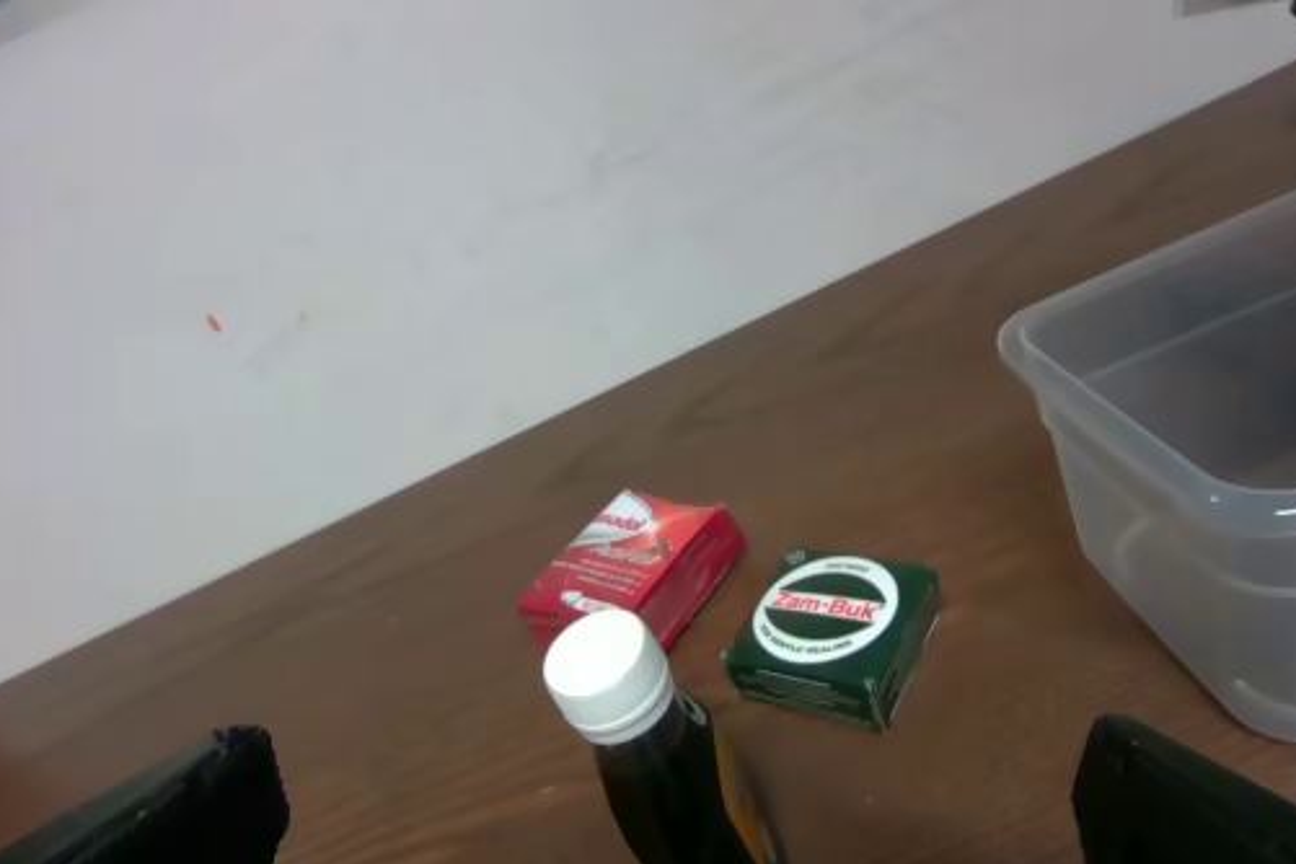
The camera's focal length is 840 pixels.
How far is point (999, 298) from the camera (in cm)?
51.4
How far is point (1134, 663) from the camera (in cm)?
28.0
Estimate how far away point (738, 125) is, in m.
0.58
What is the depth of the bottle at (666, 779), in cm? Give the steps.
True size ~ 3.5 cm
Edge pixels: (611, 807), (727, 749)
Apparent size = sqrt((727 - 611)**2 + (807 - 749)**2) = 130 px
Depth = focal length * true size / apparent size = 840 * 3.5 / 130 = 22.6 cm
